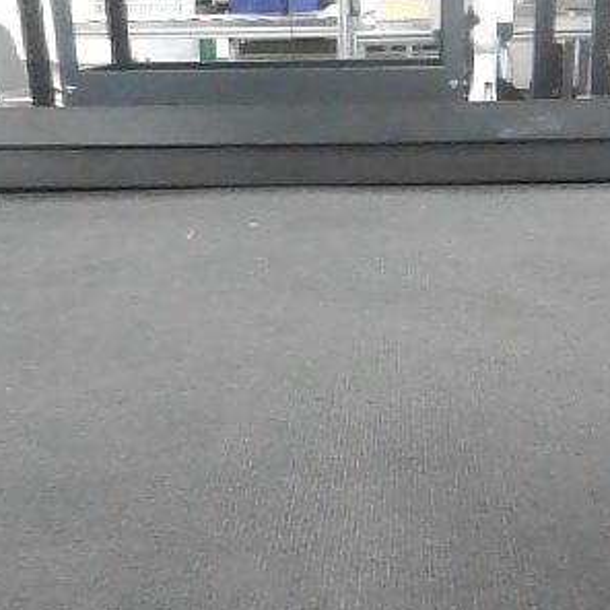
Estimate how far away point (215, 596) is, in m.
0.345
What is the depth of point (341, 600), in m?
0.343
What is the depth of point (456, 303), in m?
0.661
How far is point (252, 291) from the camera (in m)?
0.692
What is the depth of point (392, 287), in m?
0.697
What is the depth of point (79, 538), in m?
0.381
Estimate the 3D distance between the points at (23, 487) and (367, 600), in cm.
16.8
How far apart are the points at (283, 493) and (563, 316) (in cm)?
28.3
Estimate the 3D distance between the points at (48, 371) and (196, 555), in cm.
23.2
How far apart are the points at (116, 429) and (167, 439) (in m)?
0.028
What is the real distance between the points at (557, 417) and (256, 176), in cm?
64.4
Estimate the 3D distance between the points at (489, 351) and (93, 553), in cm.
28.1
